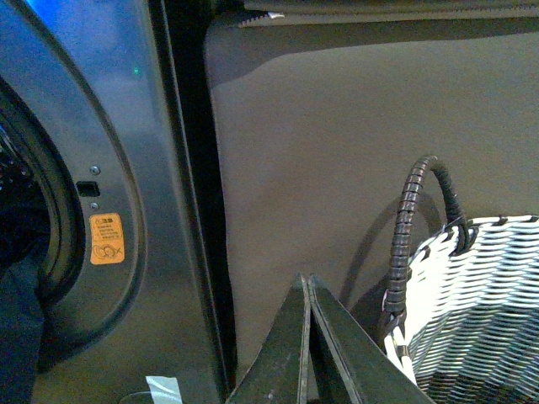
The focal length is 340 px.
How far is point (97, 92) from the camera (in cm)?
26.5
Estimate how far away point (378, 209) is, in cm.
32.8
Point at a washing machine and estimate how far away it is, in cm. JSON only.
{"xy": [102, 168], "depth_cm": 30.3}
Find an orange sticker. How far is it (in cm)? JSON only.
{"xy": [106, 240], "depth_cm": 34.5}
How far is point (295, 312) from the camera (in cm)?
8.0
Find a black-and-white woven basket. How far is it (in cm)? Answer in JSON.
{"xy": [480, 304], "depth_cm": 38.6}
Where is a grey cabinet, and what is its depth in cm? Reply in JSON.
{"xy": [354, 151], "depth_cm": 29.9}
